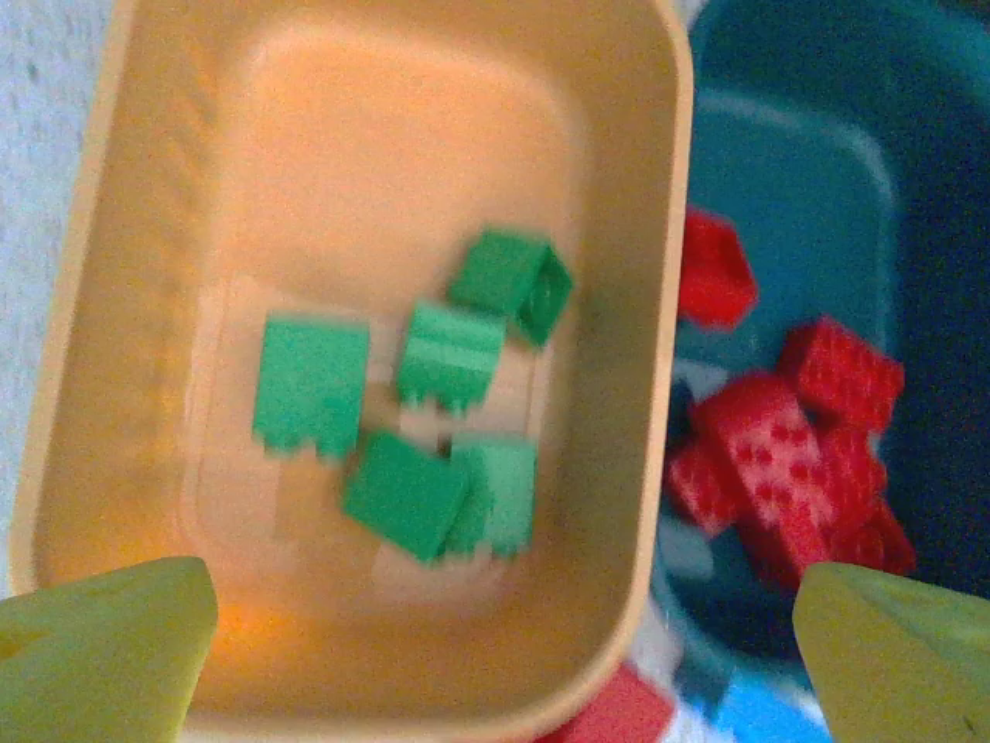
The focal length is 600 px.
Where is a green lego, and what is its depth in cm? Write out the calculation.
Pixel: (314, 359)
Opposite edges: (303, 443), (319, 320)
Apparent size = √((319 - 303)² + (443 - 320)²) = 124 px
Physical size ≈ 3.8 cm
Distance = focal length × physical size / apparent size = 600 × 3.8 / 124 = 18.4 cm
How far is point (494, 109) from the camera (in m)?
0.237
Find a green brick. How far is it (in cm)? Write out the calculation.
Pixel: (407, 494)
Opposite edges: (357, 472), (454, 520)
Apparent size = √((454 - 357)² + (520 - 472)²) = 108 px
Physical size ≈ 3.6 cm
Distance = focal length × physical size / apparent size = 600 × 3.6 / 108 = 20.0 cm
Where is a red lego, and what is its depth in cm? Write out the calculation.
Pixel: (840, 375)
Opposite edges: (784, 349), (897, 395)
Apparent size = √((897 - 784)² + (395 - 349)²) = 122 px
Physical size ≈ 5.2 cm
Distance = focal length × physical size / apparent size = 600 × 5.2 / 122 = 25.6 cm
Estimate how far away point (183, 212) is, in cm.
19.7
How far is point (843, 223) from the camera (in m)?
0.280
